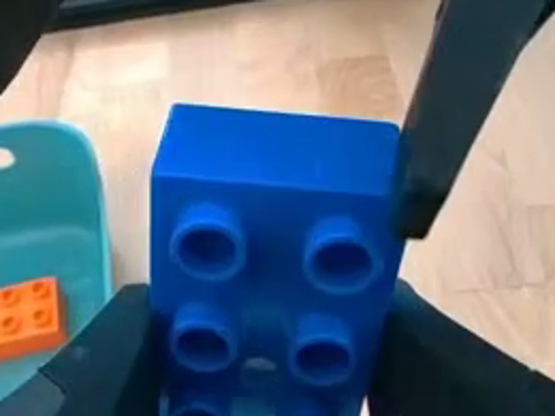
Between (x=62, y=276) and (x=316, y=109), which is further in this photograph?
(x=316, y=109)

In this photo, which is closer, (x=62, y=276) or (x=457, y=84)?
(x=457, y=84)

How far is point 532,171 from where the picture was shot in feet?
1.262

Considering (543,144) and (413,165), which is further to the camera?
(543,144)

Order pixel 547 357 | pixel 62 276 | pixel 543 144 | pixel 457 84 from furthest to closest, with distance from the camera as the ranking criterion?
pixel 543 144 → pixel 62 276 → pixel 547 357 → pixel 457 84

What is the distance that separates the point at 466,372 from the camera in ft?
0.252

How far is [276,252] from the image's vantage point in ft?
0.279

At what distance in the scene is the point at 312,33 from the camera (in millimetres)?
456

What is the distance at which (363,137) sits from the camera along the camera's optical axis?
8.9 cm

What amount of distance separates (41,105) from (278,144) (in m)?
0.393

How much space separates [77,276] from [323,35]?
22.2 cm

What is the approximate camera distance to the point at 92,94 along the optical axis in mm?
444

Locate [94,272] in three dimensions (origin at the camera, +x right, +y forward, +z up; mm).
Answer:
(-98, 362, -34)

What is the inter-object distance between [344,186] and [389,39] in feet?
1.262

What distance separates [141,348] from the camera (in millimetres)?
80

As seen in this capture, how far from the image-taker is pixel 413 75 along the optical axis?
1.405 ft

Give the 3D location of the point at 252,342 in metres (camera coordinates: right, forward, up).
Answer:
(-0.003, 0.091, -0.018)

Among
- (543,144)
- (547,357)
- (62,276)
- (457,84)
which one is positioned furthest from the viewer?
(543,144)

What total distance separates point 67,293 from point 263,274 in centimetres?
29.5

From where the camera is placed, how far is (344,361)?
90 millimetres

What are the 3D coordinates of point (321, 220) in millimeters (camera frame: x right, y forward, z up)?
(5, 82, -2)

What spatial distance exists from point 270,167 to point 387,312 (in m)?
0.025

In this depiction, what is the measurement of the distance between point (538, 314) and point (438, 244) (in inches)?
2.25
